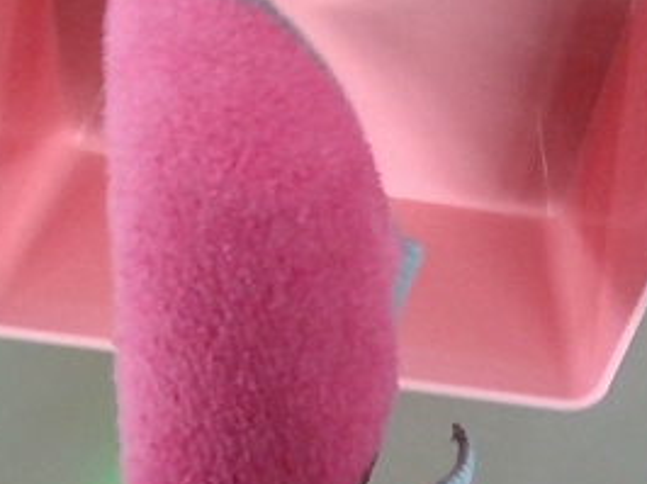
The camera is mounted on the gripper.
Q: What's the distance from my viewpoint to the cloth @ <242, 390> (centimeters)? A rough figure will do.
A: 15 centimeters
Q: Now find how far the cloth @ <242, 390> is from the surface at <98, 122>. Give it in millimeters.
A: 281 millimeters
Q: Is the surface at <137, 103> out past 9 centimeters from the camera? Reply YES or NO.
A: YES
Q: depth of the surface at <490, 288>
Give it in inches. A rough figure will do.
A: 15 inches
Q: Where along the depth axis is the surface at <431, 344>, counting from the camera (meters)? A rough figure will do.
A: 0.37 meters
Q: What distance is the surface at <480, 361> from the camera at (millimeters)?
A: 362 millimeters
